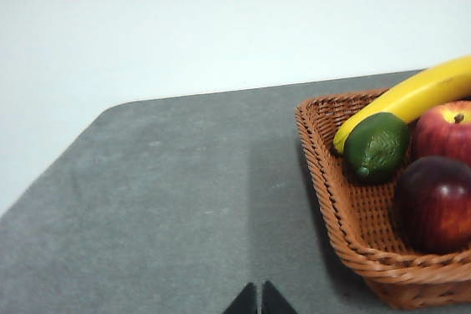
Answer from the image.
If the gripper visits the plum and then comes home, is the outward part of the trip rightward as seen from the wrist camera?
Yes.
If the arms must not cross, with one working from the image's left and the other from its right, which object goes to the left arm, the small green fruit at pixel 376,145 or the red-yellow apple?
The small green fruit.
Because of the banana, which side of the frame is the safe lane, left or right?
Left.
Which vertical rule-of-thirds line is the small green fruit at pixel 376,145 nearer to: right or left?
Right.
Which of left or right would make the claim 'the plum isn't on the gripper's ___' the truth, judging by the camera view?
Left.
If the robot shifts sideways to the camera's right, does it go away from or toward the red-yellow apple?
Toward.
